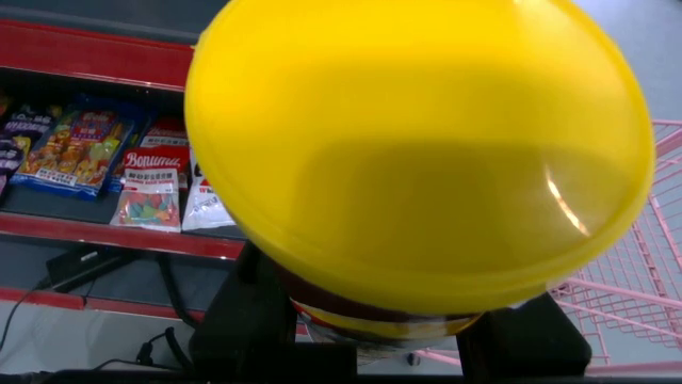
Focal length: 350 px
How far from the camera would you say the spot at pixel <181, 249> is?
~25.9 in
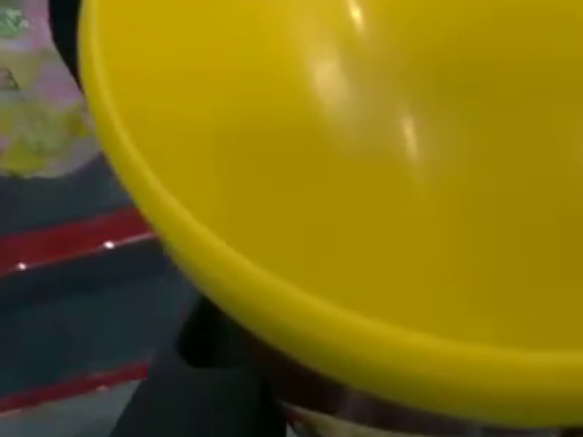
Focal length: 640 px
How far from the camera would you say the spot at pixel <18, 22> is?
~21.6 in
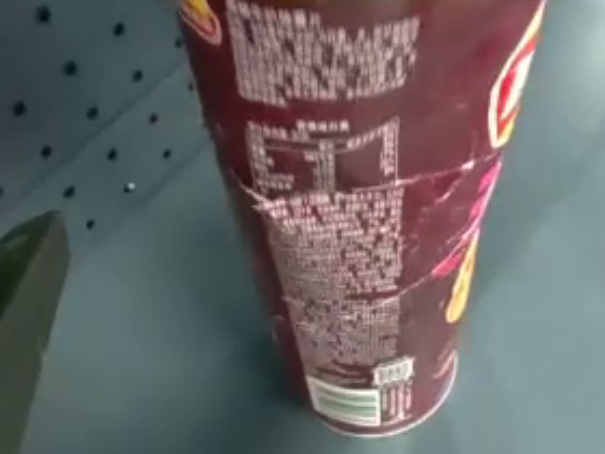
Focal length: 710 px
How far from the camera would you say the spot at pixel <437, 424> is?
~10.3 in
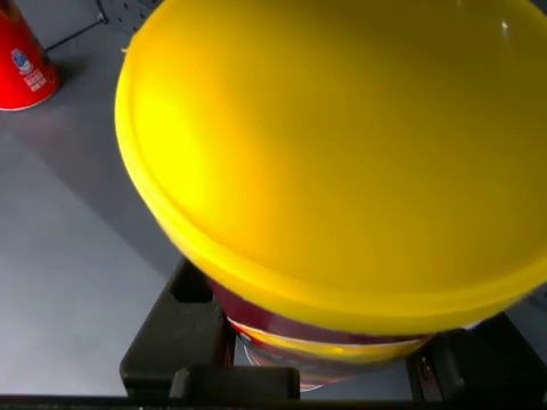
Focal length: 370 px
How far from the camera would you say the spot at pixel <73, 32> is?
~15.5 in
